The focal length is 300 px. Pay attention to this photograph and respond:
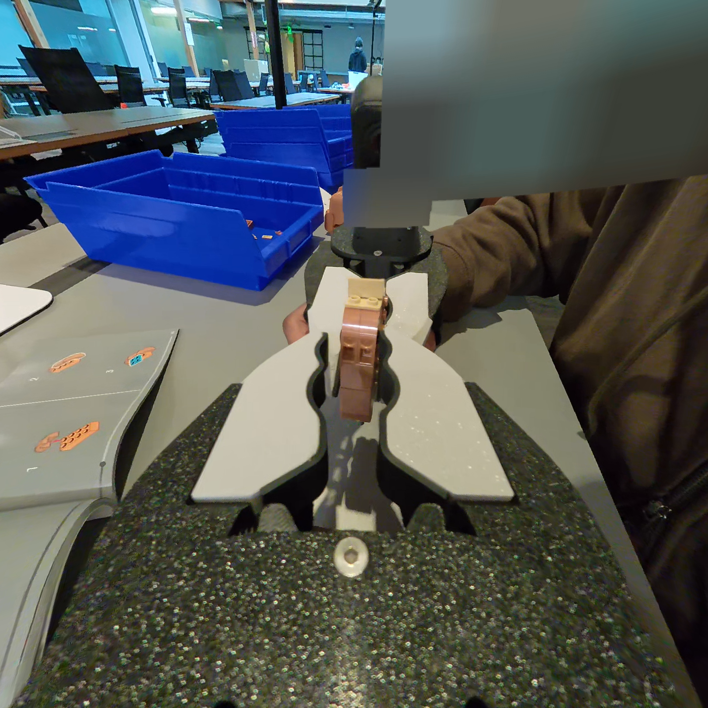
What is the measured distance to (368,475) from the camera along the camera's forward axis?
0.213m

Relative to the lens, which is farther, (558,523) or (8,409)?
(8,409)

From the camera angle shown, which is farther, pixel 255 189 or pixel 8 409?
pixel 255 189

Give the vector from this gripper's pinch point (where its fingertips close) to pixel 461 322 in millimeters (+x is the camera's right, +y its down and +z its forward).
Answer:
(129, -28, 208)

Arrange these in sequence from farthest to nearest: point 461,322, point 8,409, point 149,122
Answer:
point 149,122 → point 461,322 → point 8,409

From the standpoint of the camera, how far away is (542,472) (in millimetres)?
67

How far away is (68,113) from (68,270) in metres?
2.919

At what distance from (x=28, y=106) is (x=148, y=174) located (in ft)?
21.886

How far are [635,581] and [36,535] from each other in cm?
32.7

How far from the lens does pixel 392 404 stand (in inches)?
3.40

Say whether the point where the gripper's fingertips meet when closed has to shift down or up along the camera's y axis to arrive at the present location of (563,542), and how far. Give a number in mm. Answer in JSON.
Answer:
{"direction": "down", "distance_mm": 44}

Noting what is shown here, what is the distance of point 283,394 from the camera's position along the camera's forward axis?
9.0 centimetres

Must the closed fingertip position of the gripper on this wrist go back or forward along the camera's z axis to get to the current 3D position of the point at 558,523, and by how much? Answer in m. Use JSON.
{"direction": "back", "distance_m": 0.086}

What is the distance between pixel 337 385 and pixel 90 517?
6.91 inches

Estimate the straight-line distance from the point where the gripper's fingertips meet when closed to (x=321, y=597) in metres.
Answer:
0.109

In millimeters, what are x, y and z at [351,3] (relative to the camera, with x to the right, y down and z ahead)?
(-33, -5752, 4874)

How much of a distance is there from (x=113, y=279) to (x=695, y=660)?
2.008 ft

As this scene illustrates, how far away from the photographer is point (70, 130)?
158.3 cm

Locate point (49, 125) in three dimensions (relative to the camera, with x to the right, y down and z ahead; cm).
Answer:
(-169.5, -127.3, 165.6)

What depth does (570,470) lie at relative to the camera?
221 millimetres

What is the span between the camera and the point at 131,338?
12.00 inches

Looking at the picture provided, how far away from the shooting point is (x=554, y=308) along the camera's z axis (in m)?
0.401

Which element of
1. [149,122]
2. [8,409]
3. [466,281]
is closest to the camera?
[8,409]

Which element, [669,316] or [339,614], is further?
[669,316]

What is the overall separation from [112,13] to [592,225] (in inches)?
332.75

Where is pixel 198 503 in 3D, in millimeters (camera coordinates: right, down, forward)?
(-32, 31, 62)

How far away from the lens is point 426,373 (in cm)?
9.8
